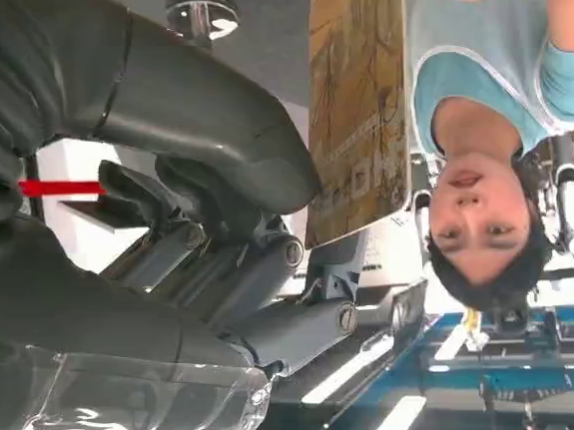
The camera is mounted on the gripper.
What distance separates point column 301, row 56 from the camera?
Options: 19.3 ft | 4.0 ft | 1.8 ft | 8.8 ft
8.8 ft

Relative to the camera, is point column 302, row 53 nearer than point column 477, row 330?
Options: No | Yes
No

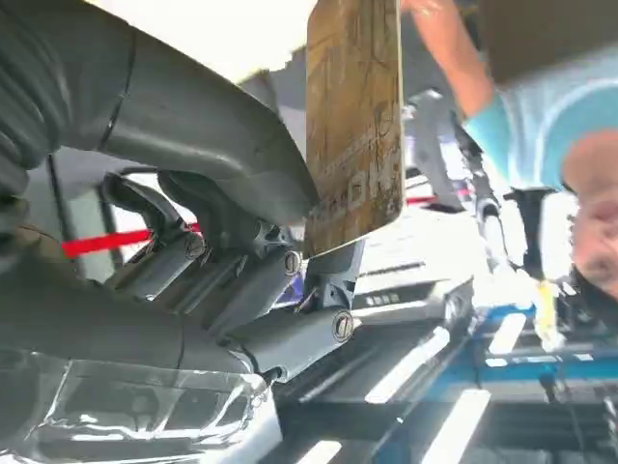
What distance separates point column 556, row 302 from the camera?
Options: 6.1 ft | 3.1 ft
6.1 ft

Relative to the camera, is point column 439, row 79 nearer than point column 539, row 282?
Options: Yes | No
No

